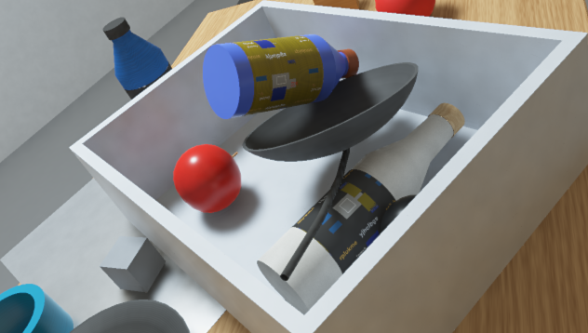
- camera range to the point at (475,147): 36 centimetres
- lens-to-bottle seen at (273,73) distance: 49 centimetres
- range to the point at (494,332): 39 centimetres
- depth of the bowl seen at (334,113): 57 centimetres
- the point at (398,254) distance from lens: 33 centimetres
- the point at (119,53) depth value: 65 centimetres
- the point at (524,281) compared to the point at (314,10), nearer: the point at (524,281)
